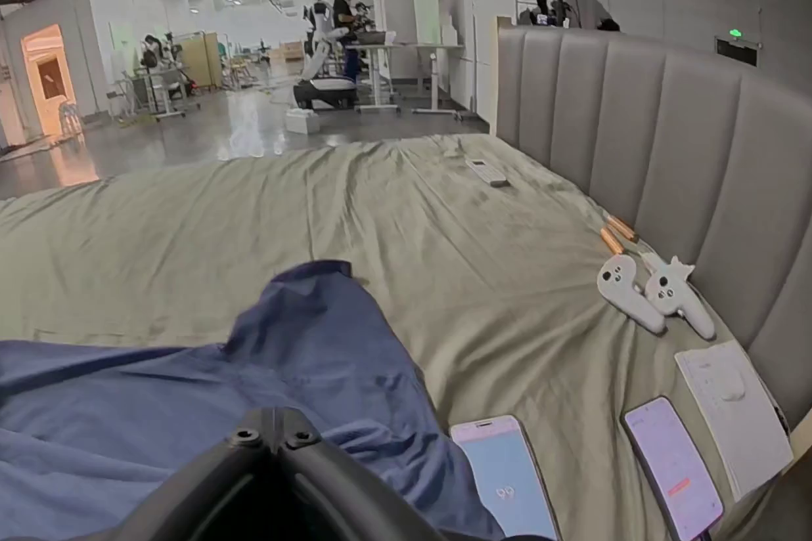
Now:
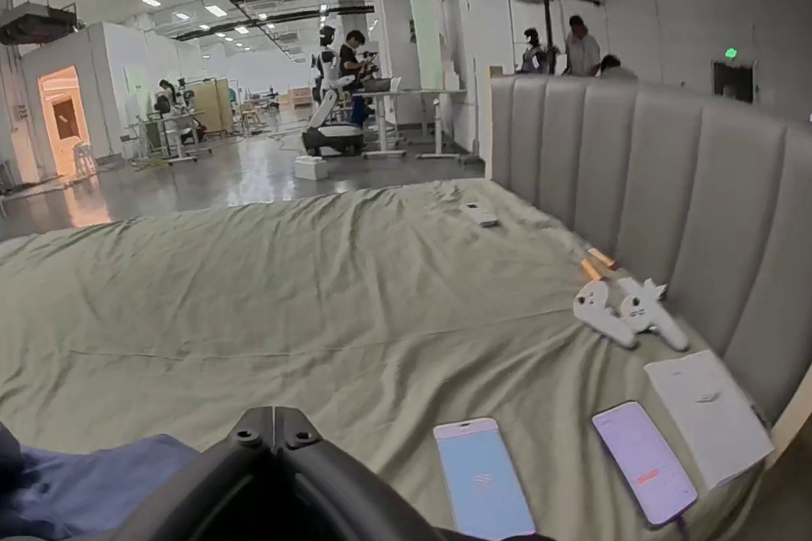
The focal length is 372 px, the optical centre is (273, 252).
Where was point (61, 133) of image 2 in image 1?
[46, 93]
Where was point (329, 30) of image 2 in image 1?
out of view
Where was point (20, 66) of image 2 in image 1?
[2, 27]
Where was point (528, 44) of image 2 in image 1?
[534, 3]
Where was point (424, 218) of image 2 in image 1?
[427, 174]
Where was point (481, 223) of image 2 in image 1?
[489, 182]
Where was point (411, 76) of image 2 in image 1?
[407, 30]
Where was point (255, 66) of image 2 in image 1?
[245, 20]
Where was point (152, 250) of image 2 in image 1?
[129, 210]
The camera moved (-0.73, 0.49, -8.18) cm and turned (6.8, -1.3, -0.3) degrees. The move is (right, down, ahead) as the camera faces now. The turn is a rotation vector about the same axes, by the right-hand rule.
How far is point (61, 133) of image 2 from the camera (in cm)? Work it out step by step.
Same point in image 1: (46, 93)
Lens distortion: too large to triangulate
Depth ≈ 684.3 cm
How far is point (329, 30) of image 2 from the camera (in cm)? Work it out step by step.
Same point in image 1: out of view, so can't triangulate
Depth ≈ 379.8 cm
